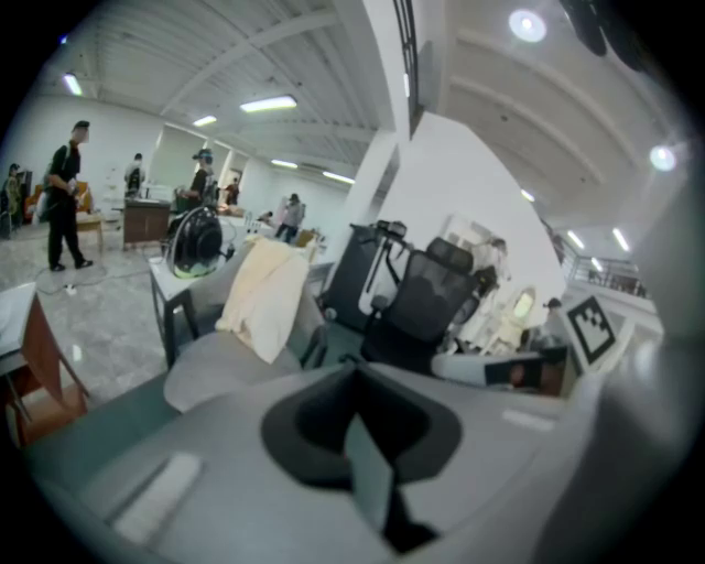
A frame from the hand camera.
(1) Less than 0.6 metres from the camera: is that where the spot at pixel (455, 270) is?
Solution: No.
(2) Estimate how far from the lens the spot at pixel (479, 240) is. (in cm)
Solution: 228.8 centimetres.
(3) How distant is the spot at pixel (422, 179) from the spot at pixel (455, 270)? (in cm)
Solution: 229.1 centimetres.
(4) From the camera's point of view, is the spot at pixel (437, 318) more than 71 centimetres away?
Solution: Yes.
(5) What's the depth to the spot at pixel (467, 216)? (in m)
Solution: 2.334 metres.
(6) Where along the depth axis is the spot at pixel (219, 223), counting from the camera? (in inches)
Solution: 29.0 inches.
